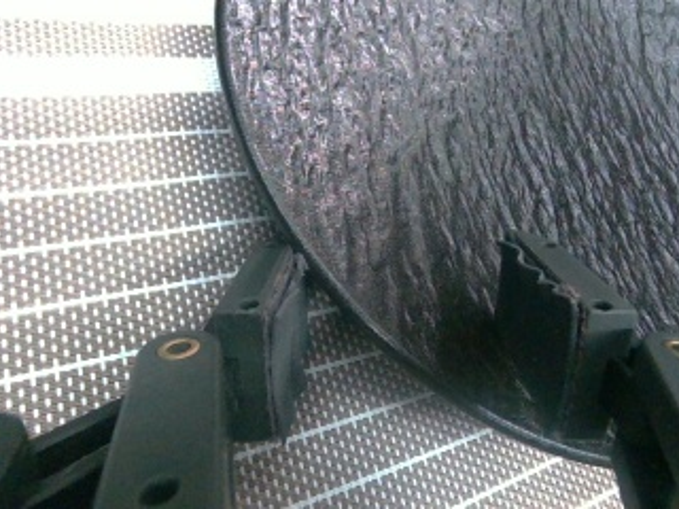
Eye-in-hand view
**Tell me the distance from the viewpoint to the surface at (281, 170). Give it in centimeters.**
9.5 cm

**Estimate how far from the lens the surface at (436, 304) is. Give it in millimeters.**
103 mm

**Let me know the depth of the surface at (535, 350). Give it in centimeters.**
8.0 cm

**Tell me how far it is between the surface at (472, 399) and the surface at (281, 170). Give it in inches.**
2.3 in

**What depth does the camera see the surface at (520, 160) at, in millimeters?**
137 mm

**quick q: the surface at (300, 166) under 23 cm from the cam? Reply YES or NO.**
YES

